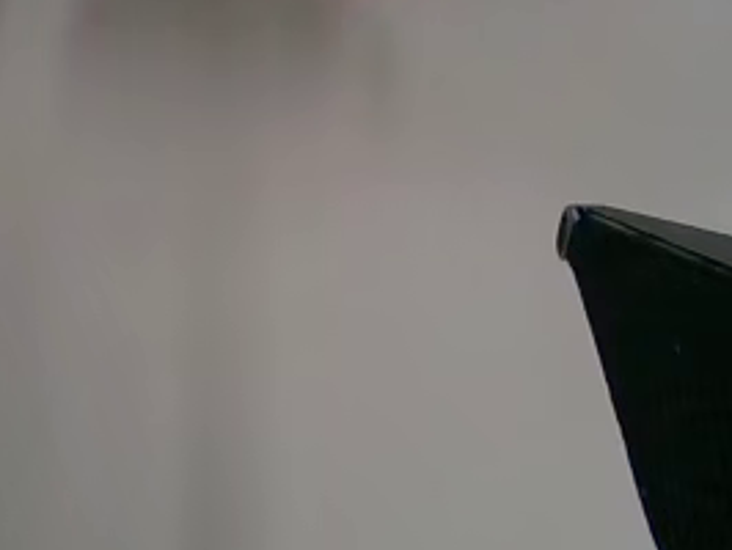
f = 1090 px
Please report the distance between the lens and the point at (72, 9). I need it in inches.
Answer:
11 inches
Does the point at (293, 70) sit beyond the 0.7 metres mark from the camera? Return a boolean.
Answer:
false
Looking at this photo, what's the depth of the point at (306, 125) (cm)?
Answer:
28 centimetres
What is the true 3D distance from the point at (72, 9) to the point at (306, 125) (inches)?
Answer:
3 inches
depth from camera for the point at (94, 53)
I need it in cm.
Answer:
27 centimetres
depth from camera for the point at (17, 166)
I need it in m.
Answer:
0.26 metres
